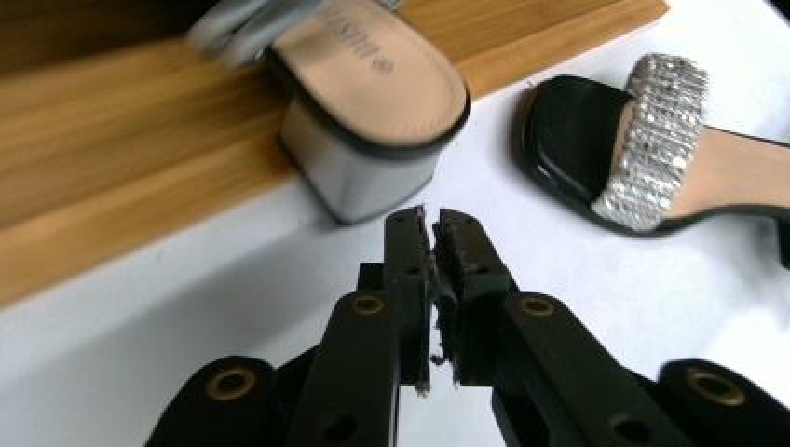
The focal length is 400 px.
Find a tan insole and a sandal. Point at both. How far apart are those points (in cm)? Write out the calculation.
Tan insole: pixel (377, 75), depth ~ 12.7 cm
Sandal: pixel (377, 112), depth ~ 12.1 cm
Offset across the image ~ 1.4 cm
Depth offset = 12.7 - 12.1 = 0.6 cm
Straight-line distance = sqrt(offset across the image**2 + depth offset**2) = sqrt(1.4**2 + 0.6**2) = 1.5 cm
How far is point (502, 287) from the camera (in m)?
0.08
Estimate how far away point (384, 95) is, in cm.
12.4
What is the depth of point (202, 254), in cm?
14.9
